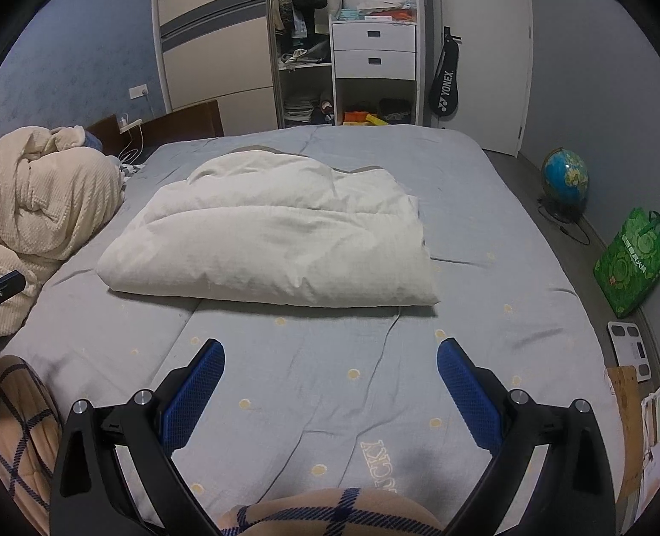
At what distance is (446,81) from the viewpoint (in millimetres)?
1547

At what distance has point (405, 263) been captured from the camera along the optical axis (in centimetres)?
30.0

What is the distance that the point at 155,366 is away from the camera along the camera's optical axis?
0.886 feet

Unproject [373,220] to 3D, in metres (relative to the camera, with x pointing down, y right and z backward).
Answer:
(-0.061, 0.056, -0.328)

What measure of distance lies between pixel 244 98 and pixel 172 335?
1697mm

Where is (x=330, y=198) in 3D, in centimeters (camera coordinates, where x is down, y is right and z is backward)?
(-10.0, 0.1, -36.3)

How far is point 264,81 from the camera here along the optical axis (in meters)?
1.322

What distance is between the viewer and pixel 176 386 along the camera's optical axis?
0.237ft

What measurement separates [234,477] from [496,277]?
1.440 feet

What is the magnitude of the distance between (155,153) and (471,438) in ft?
5.378

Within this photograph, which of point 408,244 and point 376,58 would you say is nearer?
point 408,244

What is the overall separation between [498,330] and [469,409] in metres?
0.273

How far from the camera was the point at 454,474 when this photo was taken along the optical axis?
16.8 cm

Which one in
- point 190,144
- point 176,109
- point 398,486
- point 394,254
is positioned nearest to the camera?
point 398,486

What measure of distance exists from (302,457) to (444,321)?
0.230 metres

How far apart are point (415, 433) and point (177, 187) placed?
1.803 feet

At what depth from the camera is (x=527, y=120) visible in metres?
1.524

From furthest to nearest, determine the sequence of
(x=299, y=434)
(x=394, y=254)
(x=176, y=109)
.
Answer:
(x=176, y=109) > (x=394, y=254) > (x=299, y=434)

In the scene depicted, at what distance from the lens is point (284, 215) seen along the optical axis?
326 millimetres

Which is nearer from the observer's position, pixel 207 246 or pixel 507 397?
pixel 507 397

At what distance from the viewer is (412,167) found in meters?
0.654

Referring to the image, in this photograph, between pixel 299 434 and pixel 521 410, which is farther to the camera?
pixel 299 434

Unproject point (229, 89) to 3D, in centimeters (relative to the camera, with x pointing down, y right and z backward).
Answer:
(-121.6, -68.8, -136.6)
